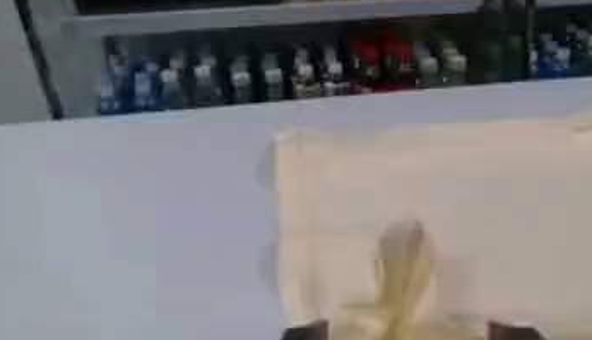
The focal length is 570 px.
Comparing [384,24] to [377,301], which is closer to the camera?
[377,301]

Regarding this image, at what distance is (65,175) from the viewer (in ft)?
1.447

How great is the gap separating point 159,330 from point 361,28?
124.8 cm

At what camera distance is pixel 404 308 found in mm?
267

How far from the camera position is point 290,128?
48.1 cm

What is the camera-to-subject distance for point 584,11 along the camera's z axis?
1435 mm

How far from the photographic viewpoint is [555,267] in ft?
0.941

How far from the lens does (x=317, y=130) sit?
1.555ft

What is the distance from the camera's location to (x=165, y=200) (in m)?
0.394

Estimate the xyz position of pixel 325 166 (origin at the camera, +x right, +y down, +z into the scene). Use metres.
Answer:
(0.023, -0.002, 0.417)

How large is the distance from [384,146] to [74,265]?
230 mm

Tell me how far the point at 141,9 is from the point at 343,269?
1.048 m

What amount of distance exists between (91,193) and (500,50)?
1.053 metres

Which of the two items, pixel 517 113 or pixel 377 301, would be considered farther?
pixel 517 113

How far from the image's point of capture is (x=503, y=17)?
46.94 inches

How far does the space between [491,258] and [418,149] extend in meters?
0.146

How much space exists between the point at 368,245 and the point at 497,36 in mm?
1049

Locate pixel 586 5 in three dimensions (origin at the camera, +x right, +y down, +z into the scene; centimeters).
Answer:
(77.3, -44.1, 143.1)

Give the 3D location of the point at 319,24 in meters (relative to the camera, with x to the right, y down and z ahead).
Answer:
(0.064, -0.369, 1.464)

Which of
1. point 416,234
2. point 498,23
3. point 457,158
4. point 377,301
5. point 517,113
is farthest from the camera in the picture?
point 498,23

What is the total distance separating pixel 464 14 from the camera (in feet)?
4.442

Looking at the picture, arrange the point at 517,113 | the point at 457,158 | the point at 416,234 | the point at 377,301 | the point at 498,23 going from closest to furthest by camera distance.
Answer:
the point at 377,301
the point at 416,234
the point at 457,158
the point at 517,113
the point at 498,23

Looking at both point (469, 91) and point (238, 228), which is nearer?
point (238, 228)
